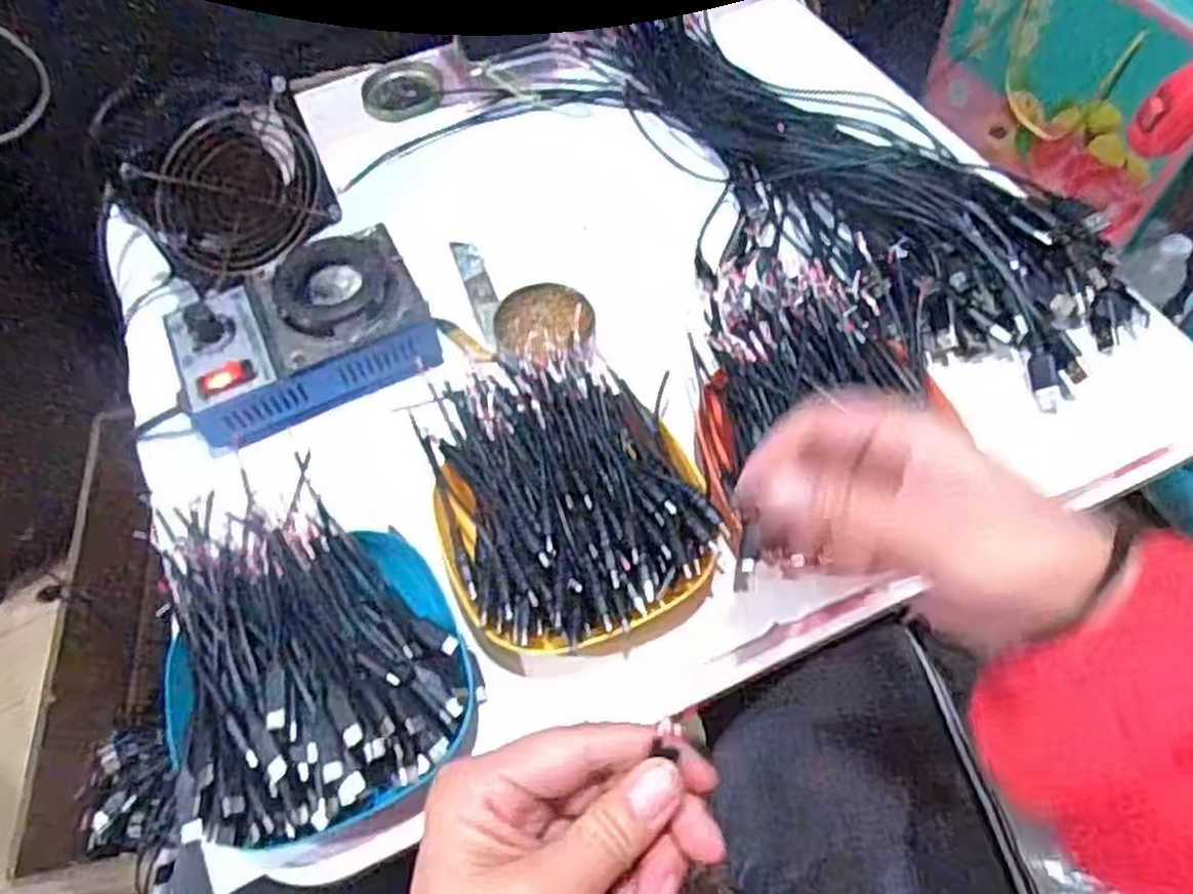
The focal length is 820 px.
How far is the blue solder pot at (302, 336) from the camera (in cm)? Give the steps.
Edge pixels: (181, 405), (426, 301)
Actual size ≈ 16.6 cm
Size in the image = √((426 - 181)² + (405 - 301)²) = 266 px
Distance = focal length × actual size / size in the image = 820 × 16.6 / 266 = 51.2 cm
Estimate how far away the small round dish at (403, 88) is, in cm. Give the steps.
Edge pixels: (360, 91), (445, 91)
Actual size ≈ 7.0 cm
Size in the image = 445 - 360 = 85 px
Distance = focal length × actual size / size in the image = 820 × 7.0 / 85 = 67.5 cm
